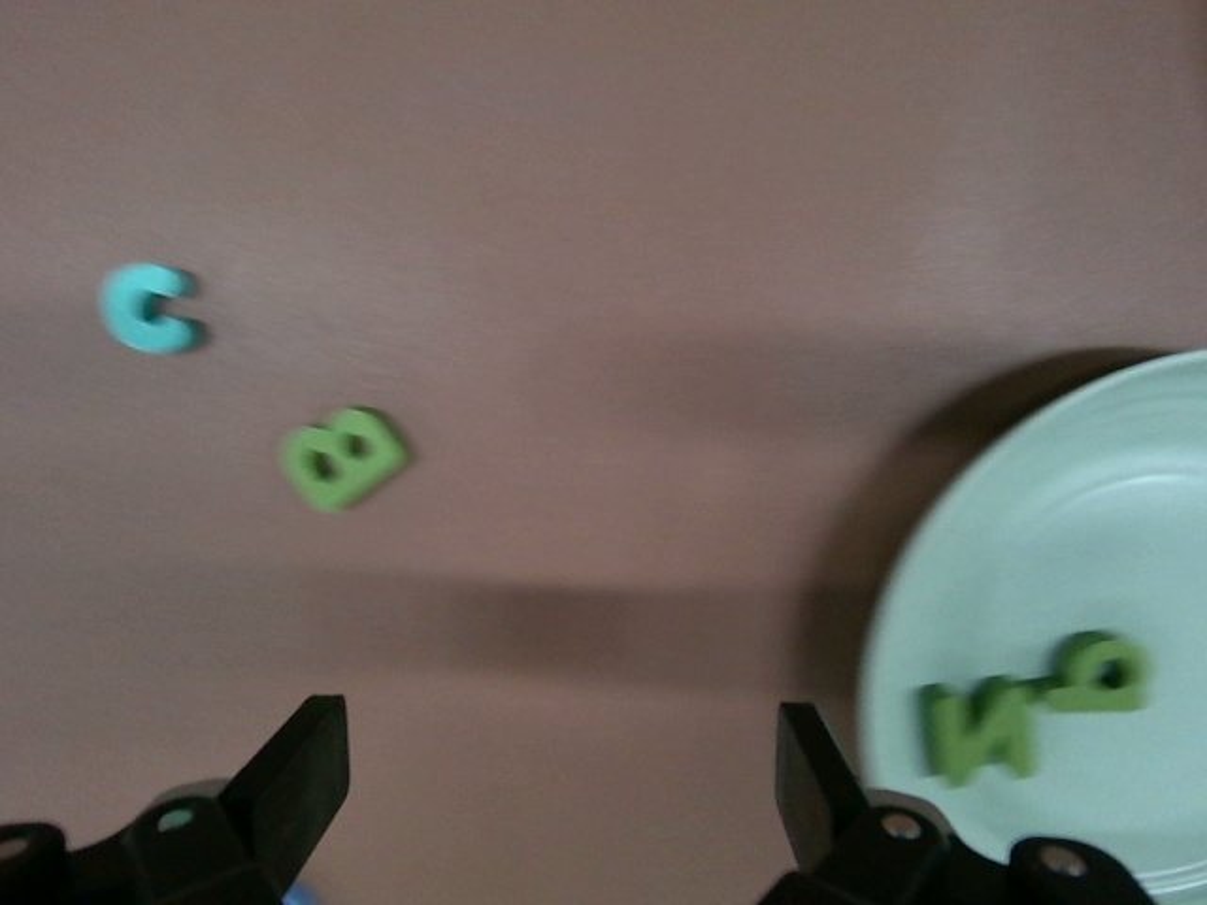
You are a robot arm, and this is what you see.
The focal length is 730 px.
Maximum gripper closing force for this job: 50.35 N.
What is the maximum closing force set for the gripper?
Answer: The maximum closing force is 50.35 N.
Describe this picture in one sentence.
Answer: A black gripper is over a brownish surface with a blue letter C and a green letter B lying on it, beside a pale plate holding two more green letters.
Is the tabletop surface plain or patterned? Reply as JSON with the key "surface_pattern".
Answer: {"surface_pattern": "plain"}
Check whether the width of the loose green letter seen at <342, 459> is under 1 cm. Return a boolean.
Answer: false
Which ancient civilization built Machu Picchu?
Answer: The Inca
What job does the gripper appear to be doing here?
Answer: Putting toy letters on a plate
